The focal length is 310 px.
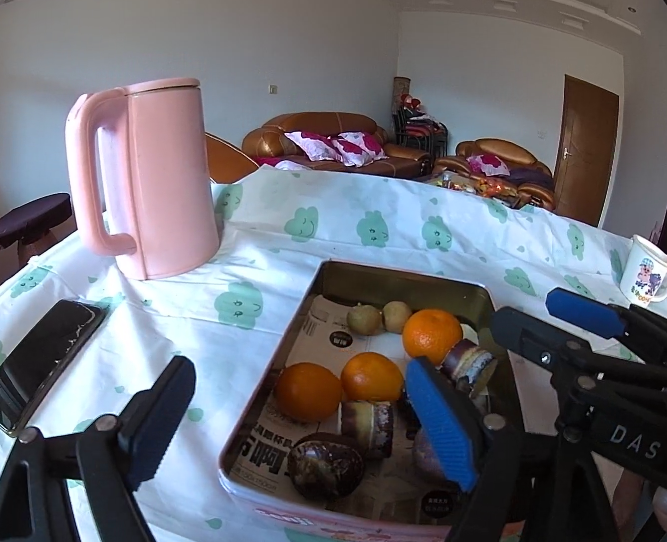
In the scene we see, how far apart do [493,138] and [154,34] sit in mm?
3992

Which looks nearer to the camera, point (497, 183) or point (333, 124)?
point (497, 183)

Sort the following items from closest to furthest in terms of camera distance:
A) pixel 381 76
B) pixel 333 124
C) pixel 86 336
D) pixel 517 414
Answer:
pixel 517 414, pixel 86 336, pixel 333 124, pixel 381 76

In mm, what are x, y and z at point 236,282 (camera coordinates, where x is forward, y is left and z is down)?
(288, 94, 11)

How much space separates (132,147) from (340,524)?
324mm

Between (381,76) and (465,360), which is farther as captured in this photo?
(381,76)

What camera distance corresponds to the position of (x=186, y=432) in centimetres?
15.0

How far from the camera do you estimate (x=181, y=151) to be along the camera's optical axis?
267mm

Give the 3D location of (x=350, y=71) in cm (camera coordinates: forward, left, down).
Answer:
(321.0, -27.7, -247.7)

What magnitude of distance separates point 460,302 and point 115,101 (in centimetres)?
36.1

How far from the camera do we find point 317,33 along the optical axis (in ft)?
8.560

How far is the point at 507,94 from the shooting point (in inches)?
125.35

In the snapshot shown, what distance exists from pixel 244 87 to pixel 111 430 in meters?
2.875

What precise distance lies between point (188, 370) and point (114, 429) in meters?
0.041

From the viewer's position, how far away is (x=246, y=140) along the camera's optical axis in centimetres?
245.3

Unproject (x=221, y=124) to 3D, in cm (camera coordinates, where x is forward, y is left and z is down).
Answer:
(225.2, 92.1, -125.6)

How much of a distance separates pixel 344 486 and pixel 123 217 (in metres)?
0.303

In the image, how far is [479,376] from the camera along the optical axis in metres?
0.175

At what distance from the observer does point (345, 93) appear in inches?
129.43

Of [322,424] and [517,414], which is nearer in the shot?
[517,414]

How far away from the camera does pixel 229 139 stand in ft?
7.784

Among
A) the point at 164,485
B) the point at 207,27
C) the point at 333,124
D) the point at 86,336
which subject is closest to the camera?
the point at 164,485

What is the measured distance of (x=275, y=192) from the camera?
418mm
